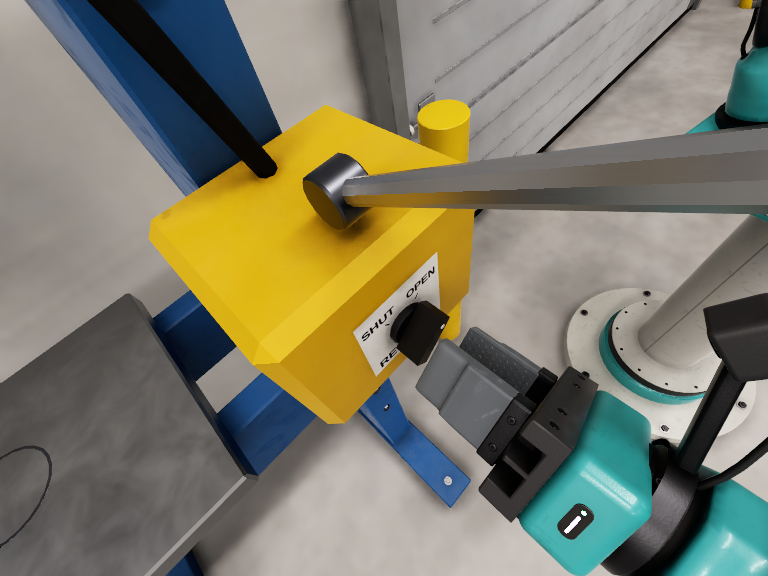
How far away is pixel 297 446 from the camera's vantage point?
1.234 metres

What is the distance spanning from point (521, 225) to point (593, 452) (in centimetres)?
161.6

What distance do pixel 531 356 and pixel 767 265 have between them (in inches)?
27.51

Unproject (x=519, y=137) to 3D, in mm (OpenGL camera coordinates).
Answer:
(618, 686, -1579)

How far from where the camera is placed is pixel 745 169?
2.08 inches

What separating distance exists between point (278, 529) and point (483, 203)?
1.330 metres

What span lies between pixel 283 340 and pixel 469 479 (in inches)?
42.71

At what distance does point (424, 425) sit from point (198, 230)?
1.139 m

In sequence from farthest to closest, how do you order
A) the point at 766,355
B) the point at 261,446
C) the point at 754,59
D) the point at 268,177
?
the point at 754,59, the point at 261,446, the point at 268,177, the point at 766,355

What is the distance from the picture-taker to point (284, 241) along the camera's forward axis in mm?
204

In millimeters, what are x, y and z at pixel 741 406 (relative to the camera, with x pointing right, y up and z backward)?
(1073, -356, -1039)

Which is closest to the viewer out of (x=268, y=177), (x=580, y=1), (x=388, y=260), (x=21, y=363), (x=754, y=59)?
(x=388, y=260)

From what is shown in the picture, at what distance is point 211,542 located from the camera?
1.112 metres

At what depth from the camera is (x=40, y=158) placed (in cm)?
55.2

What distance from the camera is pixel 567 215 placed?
161.3cm

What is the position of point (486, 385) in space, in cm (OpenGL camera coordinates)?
(5.5, -5.2, -18.6)

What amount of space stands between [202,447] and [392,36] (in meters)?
0.870

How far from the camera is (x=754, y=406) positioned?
3.542ft

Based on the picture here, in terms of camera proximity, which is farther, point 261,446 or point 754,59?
point 754,59

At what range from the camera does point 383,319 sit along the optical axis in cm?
22.8

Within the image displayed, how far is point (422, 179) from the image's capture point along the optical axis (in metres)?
0.116

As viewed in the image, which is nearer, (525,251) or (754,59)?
(754,59)

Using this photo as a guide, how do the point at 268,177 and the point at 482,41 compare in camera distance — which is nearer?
the point at 268,177
